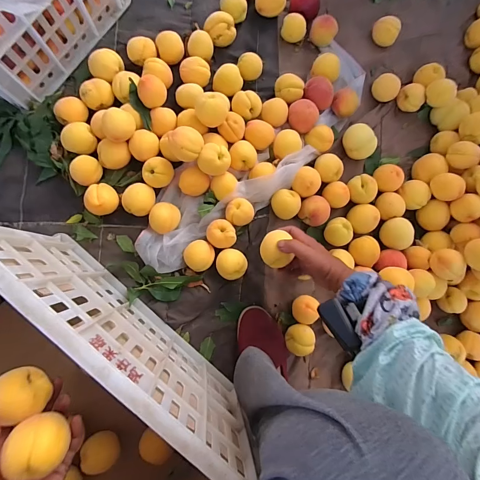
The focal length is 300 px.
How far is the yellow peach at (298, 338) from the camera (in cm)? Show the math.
Endpoints: (300, 323), (300, 357)
Actual span ≈ 6.6 cm
Apparent span = 357 - 323 = 34 px
Depth = focal length * actual span / apparent span = 300 * 6.6 / 34 = 58.2 cm
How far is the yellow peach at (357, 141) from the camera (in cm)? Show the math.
Endpoints: (359, 123), (359, 160)
Actual span ≈ 8.1 cm
Apparent span = 160 - 123 = 37 px
Depth = focal length * actual span / apparent span = 300 * 8.1 / 37 = 65.7 cm
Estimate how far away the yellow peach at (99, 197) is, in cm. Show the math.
Endpoints: (83, 199), (119, 199)
Actual span ≈ 6.9 cm
Apparent span = 119 - 83 = 36 px
Depth = focal length * actual span / apparent span = 300 * 6.9 / 36 = 57.5 cm
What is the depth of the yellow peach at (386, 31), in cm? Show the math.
Endpoints: (387, 15), (386, 47)
Actual span ≈ 7.4 cm
Apparent span = sqrt((387 - 386)^2 + (47 - 15)^2) = 32 px
Depth = focal length * actual span / apparent span = 300 * 7.4 / 32 = 69.4 cm
